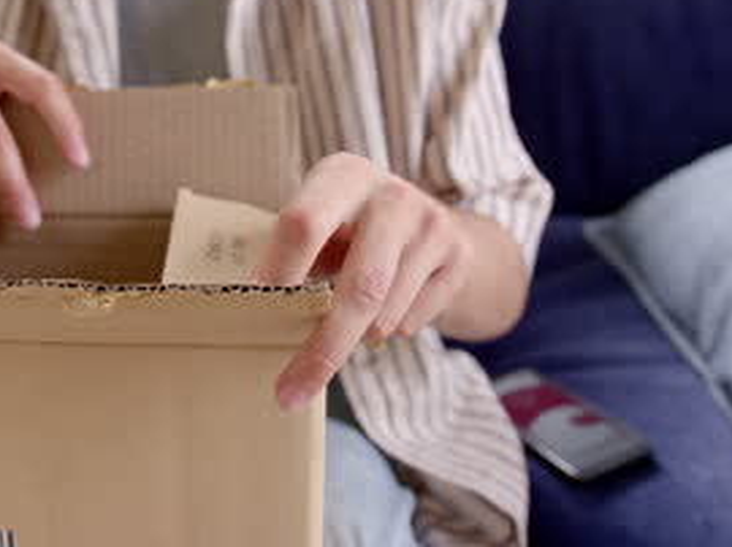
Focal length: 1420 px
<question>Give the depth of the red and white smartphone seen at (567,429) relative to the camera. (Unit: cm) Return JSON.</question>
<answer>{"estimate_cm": 112.0}</answer>
